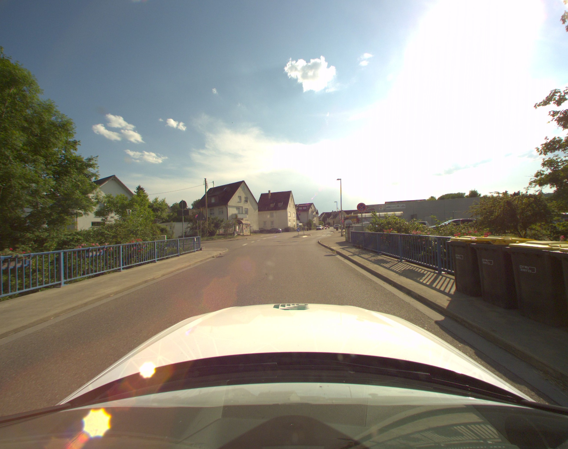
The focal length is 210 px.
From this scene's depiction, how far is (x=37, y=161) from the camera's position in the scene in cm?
1141

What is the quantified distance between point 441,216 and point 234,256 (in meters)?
34.8

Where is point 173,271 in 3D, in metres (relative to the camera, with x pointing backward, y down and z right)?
(-8.07, 1.83, -4.33)

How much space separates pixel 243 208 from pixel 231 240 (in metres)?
22.3

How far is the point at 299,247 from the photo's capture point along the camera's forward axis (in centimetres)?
1510

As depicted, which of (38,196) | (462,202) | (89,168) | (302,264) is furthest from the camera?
(462,202)

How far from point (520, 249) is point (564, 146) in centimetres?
1001

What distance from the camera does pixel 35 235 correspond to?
422 inches

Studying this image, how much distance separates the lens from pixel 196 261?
1012 cm

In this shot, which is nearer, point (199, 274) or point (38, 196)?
point (199, 274)

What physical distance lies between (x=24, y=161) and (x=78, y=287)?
9538 millimetres

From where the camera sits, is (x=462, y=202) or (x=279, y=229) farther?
(x=279, y=229)

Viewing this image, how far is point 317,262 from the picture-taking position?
864 centimetres

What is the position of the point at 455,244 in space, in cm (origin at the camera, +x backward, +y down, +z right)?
(-428, 43, 337)

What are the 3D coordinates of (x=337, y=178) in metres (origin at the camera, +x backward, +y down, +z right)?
(-30.46, -6.38, 7.13)

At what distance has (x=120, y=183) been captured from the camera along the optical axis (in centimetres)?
3276

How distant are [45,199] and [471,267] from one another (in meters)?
16.4

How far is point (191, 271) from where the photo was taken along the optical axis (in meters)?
7.90

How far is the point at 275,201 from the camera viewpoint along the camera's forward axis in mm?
65494

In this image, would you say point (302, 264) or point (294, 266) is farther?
point (302, 264)

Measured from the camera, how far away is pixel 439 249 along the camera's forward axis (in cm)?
583

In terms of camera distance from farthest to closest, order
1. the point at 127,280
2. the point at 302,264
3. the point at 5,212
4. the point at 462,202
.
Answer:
the point at 462,202, the point at 5,212, the point at 302,264, the point at 127,280

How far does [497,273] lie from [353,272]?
3538 millimetres
